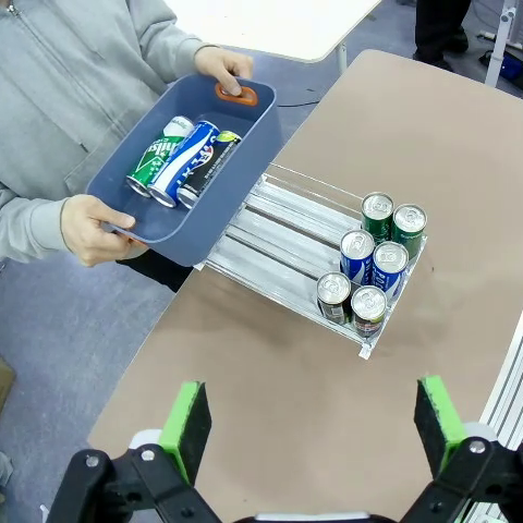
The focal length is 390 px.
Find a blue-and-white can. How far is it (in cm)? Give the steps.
Location: (359, 242)
Edges: (341, 257), (372, 257)
Size in the image = 372 − 341 = 31 px
True size ≈ 4.5 cm
Distance from the camera = focal length × true size / size in the image = 390 × 4.5 / 31 = 56.6 cm
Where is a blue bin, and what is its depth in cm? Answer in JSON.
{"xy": [194, 234], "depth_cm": 52.7}
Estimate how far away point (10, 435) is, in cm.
145.0
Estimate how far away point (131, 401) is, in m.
0.648
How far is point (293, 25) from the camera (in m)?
1.098
